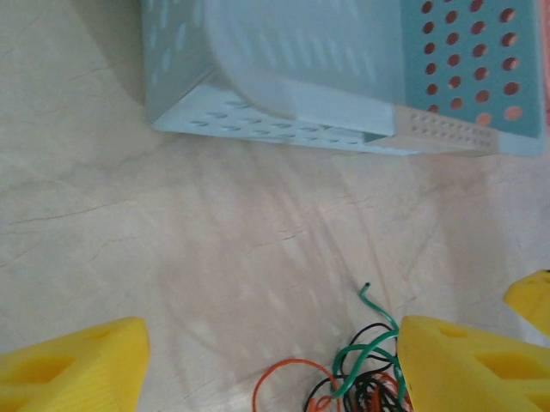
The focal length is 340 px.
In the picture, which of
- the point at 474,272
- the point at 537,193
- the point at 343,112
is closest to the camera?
the point at 343,112

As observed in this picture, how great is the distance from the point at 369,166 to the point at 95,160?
16.7 cm

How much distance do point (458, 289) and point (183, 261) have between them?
24.6cm

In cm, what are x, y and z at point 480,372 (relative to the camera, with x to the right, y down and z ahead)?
(4.0, 3.1, 6.3)

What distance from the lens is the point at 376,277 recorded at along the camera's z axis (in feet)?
0.744

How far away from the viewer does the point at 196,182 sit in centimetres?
15.8

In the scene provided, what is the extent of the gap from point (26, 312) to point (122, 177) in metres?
0.060

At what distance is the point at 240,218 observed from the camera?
0.559 ft

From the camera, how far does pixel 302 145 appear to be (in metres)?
0.187

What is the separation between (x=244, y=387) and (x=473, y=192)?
0.267 metres

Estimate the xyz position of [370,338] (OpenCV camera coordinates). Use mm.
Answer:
(66, 87, 221)

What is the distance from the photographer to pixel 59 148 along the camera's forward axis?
0.418 ft

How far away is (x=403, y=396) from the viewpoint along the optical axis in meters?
0.210

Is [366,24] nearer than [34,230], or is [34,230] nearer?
[34,230]

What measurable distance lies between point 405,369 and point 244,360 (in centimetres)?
9.7

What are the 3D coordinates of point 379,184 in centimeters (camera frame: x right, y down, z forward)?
(7.6, -1.5, 23.3)

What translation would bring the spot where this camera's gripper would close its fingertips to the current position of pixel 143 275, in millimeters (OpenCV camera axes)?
(-55, -6, 50)

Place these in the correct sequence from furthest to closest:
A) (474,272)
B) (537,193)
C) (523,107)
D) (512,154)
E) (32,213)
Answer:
1. (537,193)
2. (474,272)
3. (523,107)
4. (512,154)
5. (32,213)

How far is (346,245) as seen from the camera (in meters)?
0.212

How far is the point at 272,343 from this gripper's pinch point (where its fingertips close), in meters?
0.092

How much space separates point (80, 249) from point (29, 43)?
79 mm

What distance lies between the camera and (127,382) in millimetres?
82

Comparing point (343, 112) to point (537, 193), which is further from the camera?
point (537, 193)

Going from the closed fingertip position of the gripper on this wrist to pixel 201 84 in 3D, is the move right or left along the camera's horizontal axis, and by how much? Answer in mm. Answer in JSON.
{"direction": "left", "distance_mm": 19}

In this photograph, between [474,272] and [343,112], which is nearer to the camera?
[343,112]

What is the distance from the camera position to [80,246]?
13.0cm

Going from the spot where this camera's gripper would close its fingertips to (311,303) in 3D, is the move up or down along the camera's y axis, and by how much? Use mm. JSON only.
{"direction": "down", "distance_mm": 20}
